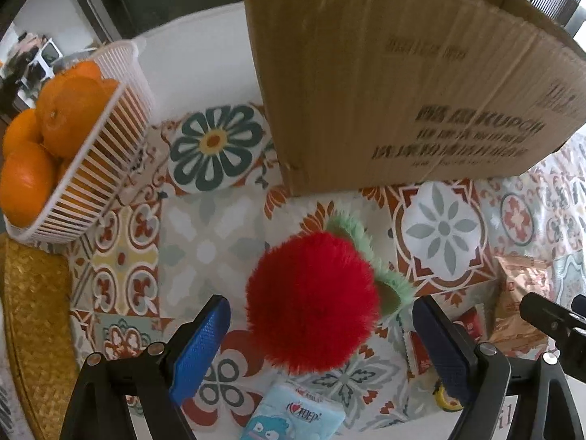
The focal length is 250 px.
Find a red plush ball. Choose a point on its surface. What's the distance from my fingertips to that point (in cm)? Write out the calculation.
Where the fingertips would meet: pixel (320, 295), depth ≈ 13.1 cm
Red plush ball: pixel (311, 290), depth ≈ 10.1 cm
Ahead = object depth - fingertip depth = 10.1 - 13.1 = -3.0 cm
Right of the fingertips ≈ -0.4 cm
Down from the fingertips ≈ -1.0 cm
Distance = √(ahead² + right² + down²) = √((-3.0)² + (-0.4)² + (-1.0)²) = 3.2 cm
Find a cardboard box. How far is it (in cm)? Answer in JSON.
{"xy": [397, 69], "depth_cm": 7.2}
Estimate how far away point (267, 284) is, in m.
0.11
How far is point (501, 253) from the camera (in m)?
0.18
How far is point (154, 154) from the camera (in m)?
0.20
